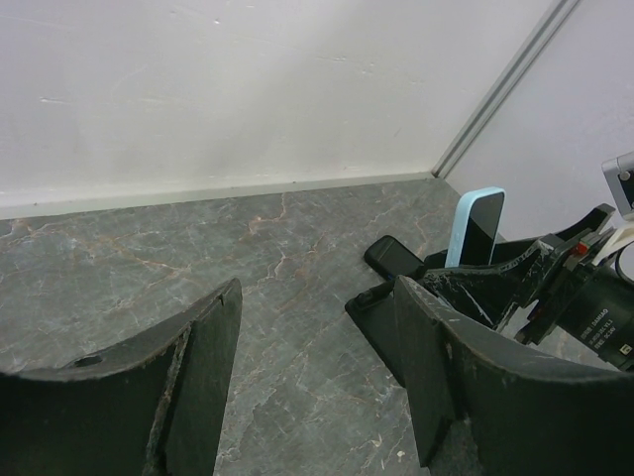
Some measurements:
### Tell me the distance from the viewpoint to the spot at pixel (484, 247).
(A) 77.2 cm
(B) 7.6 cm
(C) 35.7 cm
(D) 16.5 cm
C

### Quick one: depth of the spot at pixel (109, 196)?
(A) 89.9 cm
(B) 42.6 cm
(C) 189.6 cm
B

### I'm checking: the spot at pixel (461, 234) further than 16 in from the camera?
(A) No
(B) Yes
A

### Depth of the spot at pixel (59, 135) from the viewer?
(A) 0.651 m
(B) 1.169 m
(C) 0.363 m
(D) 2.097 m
C

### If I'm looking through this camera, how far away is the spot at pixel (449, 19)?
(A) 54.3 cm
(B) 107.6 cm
A

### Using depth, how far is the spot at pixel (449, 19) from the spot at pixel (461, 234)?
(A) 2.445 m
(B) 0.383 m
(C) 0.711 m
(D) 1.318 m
B

